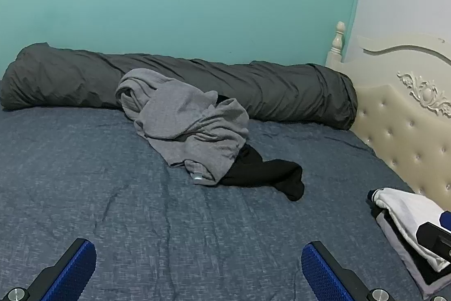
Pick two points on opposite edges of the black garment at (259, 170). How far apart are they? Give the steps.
True span ≈ 21.8 cm
Edge pixels: (232, 164), (301, 180)
Apparent span = sqrt((301 - 232)^2 + (180 - 164)^2) = 71 px
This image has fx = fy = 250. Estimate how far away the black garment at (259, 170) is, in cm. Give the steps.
Depth = focal length * true span / apparent span = 250 * 21.8 / 71 = 76.8 cm
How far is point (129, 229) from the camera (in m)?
0.526
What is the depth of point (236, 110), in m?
0.843
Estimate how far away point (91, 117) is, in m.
0.909
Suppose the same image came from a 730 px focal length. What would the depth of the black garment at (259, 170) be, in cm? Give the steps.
Depth = focal length * true span / apparent span = 730 * 21.8 / 71 = 224.1 cm
